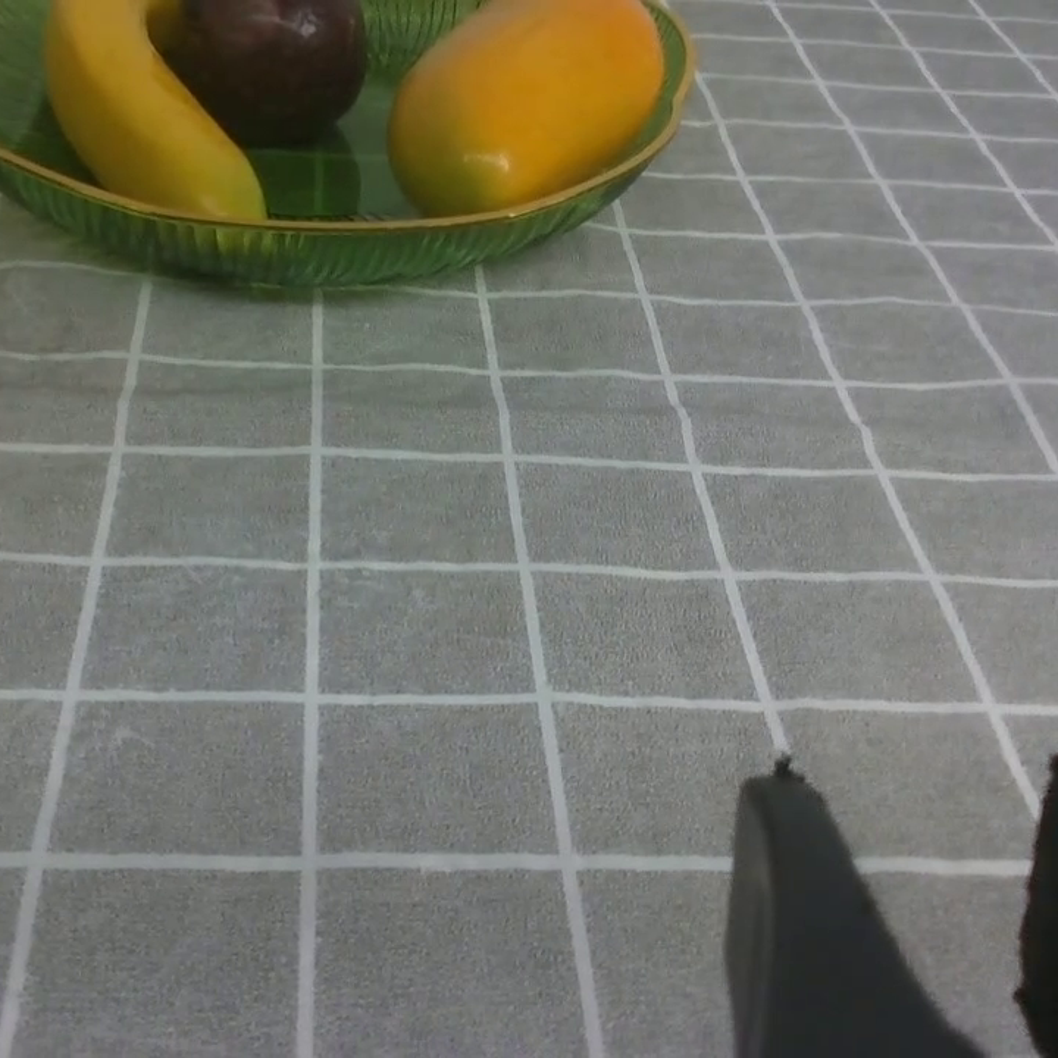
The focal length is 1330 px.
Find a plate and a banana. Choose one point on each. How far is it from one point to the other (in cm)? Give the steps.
Plate: pixel (346, 237), depth ~ 35.5 cm
Banana: pixel (150, 141), depth ~ 37.7 cm
Gap in the image plane ~ 6.4 cm
Depth gap = 37.7 - 35.5 = 2.2 cm
Distance = sqrt(gap in the image plane**2 + depth gap**2) = sqrt(6.4**2 + 2.2**2) = 6.8 cm
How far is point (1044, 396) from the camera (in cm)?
37.2
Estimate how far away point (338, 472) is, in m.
0.33
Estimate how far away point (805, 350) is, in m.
0.38
